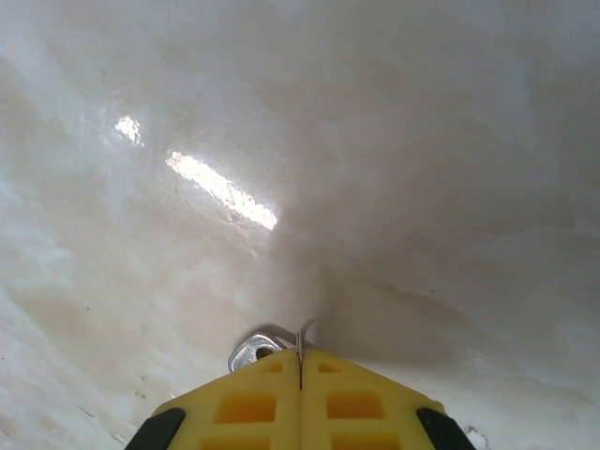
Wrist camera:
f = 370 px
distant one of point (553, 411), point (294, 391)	point (553, 411)
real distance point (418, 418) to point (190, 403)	0.04 meters
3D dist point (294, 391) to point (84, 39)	0.08 meters
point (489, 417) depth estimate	0.10 meters
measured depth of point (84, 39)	0.08 meters
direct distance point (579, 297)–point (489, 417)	0.04 meters
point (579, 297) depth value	0.08 meters
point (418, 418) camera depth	0.06 meters
